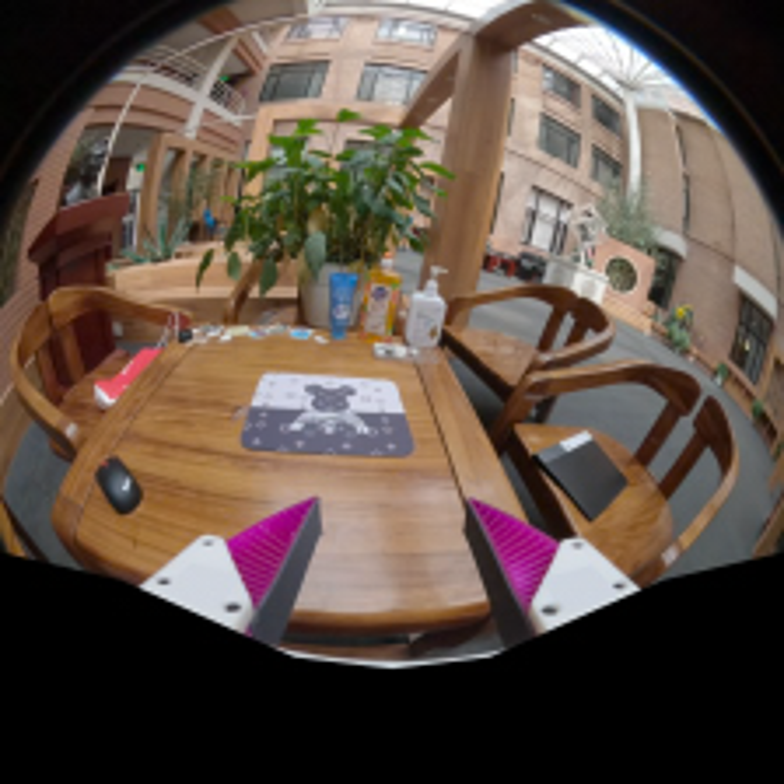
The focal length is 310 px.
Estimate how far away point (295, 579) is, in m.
0.104
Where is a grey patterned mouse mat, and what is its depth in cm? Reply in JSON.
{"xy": [330, 418], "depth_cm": 46.9}
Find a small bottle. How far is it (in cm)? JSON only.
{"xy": [425, 320], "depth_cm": 72.0}
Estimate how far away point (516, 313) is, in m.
3.853
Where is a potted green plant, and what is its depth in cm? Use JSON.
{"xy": [327, 194], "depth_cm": 91.3}
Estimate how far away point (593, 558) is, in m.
0.080
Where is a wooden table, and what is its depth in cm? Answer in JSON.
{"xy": [334, 509], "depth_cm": 33.3}
